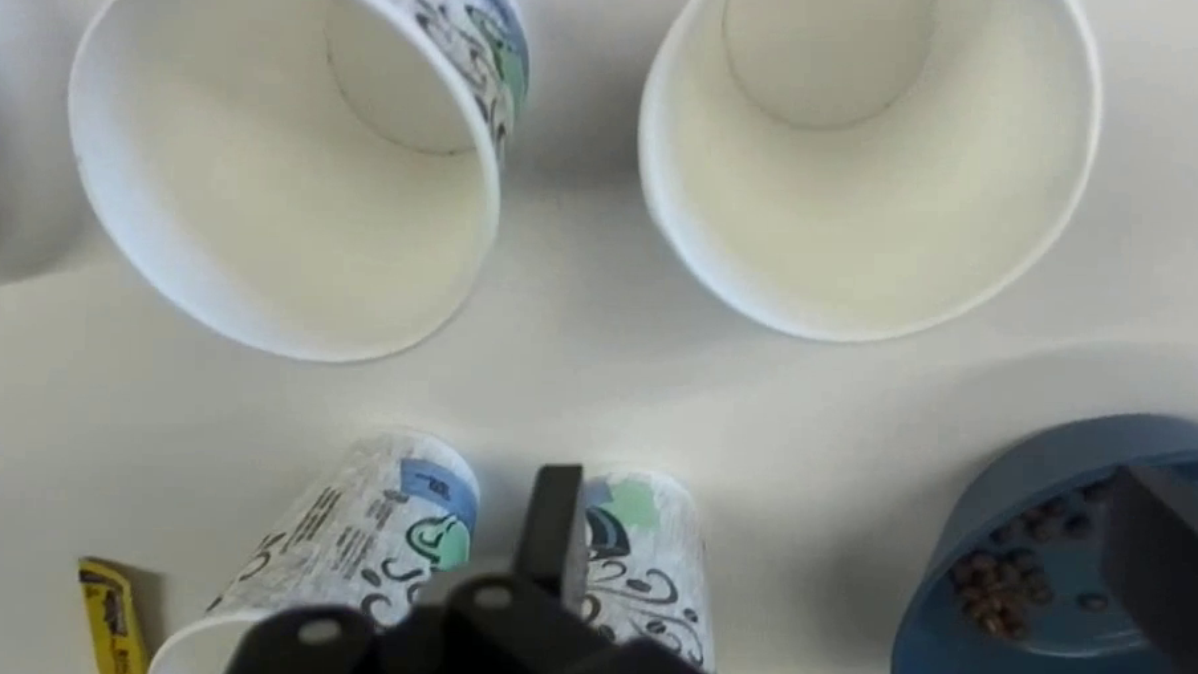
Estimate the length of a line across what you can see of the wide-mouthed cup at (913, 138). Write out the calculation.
True size ~ 8.7 cm
Edges: (659, 54), (1082, 195)
Size in pixels = sqrt((1082 - 659)**2 + (195 - 54)**2) = 446 px
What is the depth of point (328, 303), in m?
0.236
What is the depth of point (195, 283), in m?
0.222
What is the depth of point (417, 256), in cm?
25.0
